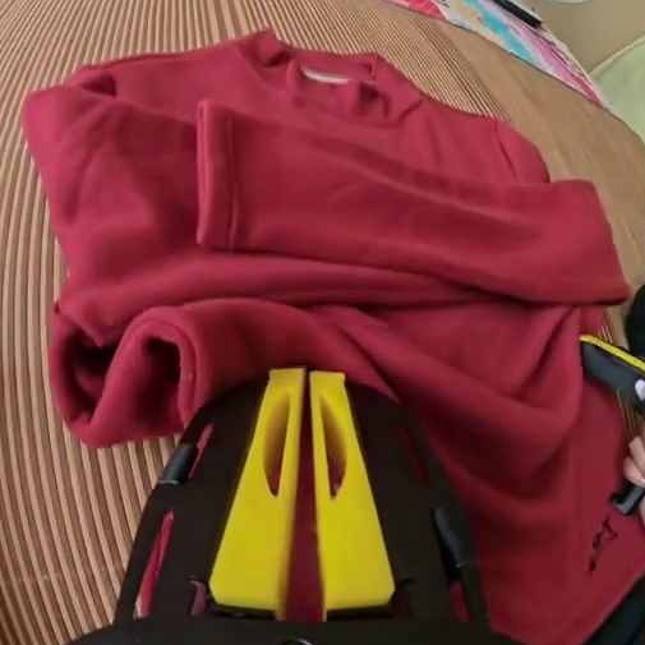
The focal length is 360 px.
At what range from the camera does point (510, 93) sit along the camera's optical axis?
50.1 centimetres

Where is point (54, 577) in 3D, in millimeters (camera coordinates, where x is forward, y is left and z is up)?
(114, 130, -117)

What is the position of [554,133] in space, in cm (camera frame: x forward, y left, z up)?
(51.1, -39.6, 33.9)

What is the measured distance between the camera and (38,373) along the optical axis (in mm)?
149

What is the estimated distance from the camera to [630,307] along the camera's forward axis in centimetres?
35.4

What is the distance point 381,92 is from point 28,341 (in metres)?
0.36

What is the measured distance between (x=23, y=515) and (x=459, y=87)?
61.8cm

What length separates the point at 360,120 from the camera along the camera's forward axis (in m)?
0.30

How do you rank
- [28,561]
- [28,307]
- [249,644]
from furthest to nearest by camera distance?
[28,307] > [28,561] > [249,644]

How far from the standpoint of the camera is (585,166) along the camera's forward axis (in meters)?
0.51

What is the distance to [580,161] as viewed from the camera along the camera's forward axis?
511mm

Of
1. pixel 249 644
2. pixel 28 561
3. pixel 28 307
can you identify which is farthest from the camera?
pixel 28 307

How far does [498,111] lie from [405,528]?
568 millimetres

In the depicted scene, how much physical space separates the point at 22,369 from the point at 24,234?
0.277 feet

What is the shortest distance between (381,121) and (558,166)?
0.34 m

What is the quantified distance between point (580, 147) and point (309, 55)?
0.54m

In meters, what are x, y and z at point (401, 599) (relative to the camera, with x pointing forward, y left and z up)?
(0.055, -0.016, -0.052)

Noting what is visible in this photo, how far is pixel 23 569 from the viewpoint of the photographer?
4.31 inches

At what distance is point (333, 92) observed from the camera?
30.4 cm

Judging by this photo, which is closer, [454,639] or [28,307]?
[454,639]

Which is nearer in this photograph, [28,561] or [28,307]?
[28,561]

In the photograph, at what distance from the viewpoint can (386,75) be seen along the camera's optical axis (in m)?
0.34
